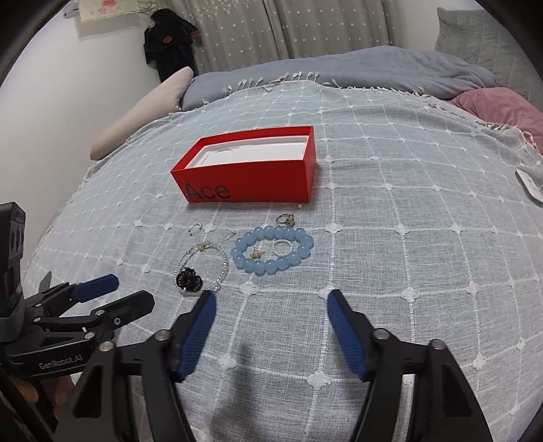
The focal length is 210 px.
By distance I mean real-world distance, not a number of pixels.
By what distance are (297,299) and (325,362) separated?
0.057 meters

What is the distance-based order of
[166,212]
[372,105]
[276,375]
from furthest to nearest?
1. [372,105]
2. [166,212]
3. [276,375]

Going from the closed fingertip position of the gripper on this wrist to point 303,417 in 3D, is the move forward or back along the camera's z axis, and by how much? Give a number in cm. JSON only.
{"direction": "back", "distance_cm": 2.2}

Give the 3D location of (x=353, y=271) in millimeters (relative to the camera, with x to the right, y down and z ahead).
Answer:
(70, 27, 171)

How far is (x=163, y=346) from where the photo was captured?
0.067m

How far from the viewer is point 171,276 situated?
8.33 inches

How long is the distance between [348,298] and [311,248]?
0.196 ft

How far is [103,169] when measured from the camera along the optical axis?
599mm

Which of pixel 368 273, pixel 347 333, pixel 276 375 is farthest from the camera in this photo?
pixel 368 273

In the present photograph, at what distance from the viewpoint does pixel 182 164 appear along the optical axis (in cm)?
26.3

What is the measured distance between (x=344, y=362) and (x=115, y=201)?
51.3cm

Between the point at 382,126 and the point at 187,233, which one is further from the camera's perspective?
the point at 382,126

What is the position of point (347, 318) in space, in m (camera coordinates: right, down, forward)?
(0.034, 0.036, 0.088)

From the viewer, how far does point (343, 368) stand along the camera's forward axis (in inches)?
4.89

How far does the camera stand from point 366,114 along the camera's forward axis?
358mm

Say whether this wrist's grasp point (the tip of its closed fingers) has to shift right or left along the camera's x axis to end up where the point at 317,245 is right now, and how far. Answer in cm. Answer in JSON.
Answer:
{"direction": "right", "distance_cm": 4.1}

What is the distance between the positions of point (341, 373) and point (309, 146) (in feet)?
0.750

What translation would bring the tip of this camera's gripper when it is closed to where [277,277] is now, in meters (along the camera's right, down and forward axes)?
(0.003, -0.003, 0.055)

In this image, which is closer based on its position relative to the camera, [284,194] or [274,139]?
[284,194]

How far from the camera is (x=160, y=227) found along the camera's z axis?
269 mm

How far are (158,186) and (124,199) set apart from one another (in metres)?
0.109

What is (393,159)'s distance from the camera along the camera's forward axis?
10.12 inches

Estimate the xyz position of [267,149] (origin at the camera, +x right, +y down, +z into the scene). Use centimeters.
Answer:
(-0.6, -12.0, 26.0)

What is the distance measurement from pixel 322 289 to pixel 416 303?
0.274 ft

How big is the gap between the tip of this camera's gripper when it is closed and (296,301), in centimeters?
4.4

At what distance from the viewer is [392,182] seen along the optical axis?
0.227m

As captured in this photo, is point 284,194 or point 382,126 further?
point 382,126
